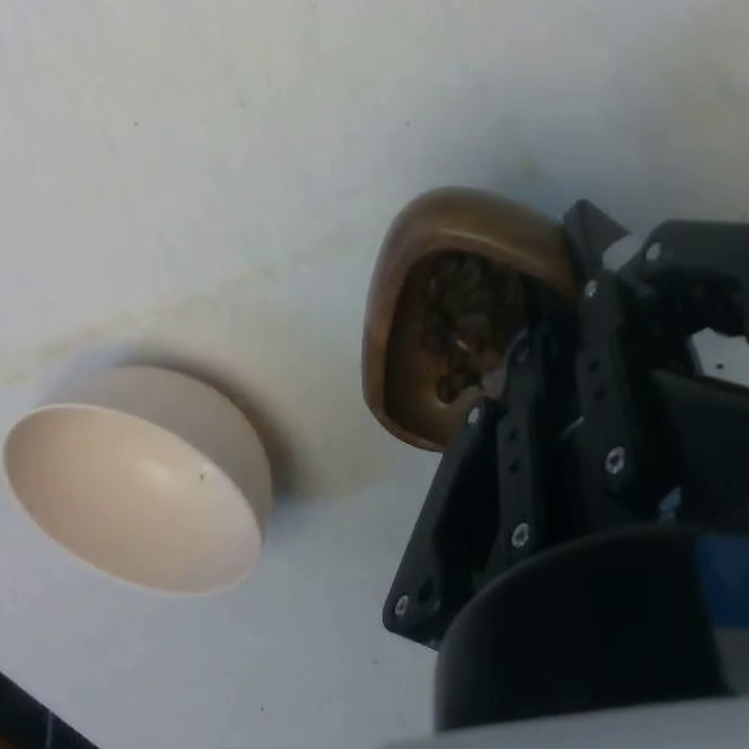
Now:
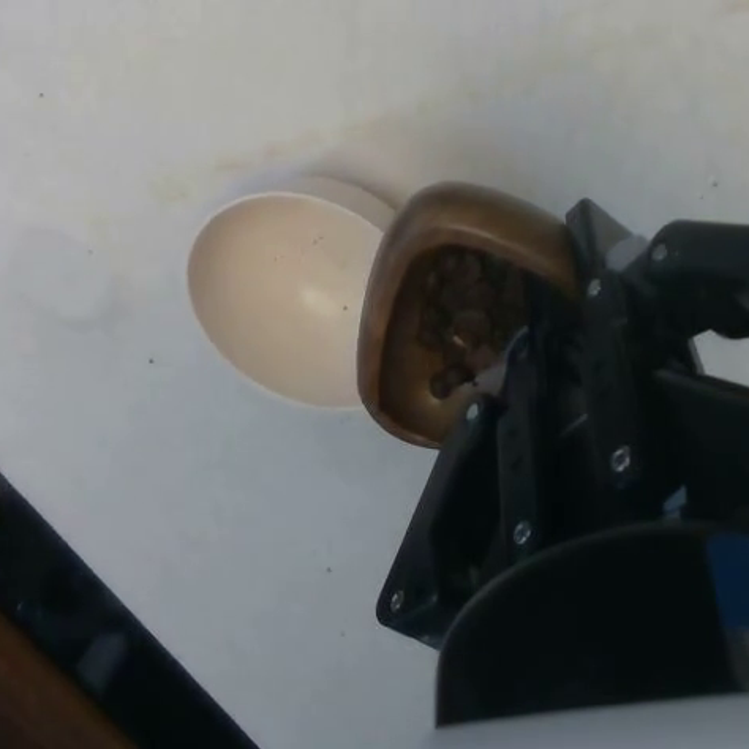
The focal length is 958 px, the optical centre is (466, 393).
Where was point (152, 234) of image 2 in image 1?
[3, 413]
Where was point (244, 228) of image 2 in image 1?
[64, 420]
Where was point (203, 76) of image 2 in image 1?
[6, 268]
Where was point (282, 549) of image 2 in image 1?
[209, 690]
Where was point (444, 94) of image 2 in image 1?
[243, 274]
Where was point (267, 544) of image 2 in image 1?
[195, 686]
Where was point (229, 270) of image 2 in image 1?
[63, 458]
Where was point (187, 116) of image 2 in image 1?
[2, 305]
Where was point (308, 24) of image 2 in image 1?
[91, 216]
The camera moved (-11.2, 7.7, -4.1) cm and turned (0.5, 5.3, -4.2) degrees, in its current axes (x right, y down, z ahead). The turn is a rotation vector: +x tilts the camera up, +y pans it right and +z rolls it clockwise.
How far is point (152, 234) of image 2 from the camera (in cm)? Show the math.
In image 1: (3, 413)
Lens distortion: small
Without the rotation = (3, 413) rotated by (-0.5, -5.3, 4.2) degrees = (-112, 384)
Shift in x = -112 - 152 = -264 px
Pixels from centre = -112 - 466 = -578 px
Depth = (focal length * move right - pixels from centre * move ahead) / shift = (958 * (-11.2) - (-578) * (-4.1)) / (-264) = (-10729.6 - 2369.8) / (-264) = -13099.4 / (-264) = 49.6 cm
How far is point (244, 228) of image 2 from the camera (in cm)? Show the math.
In image 1: (64, 420)
Lens distortion: small
Without the rotation = (64, 420) rotated by (-0.5, -5.3, 4.2) degrees = (-46, 396)
Shift in x = -46 - 244 = -290 px
Pixels from centre = -46 - 466 = -512 px
Depth = (focal length * move right - pixels from centre * move ahead) / shift = (958 * (-11.2) - (-512) * (-4.1)) / (-290) = (-10729.6 - 2099.2) / (-290) = -12828.8 / (-290) = 44.2 cm
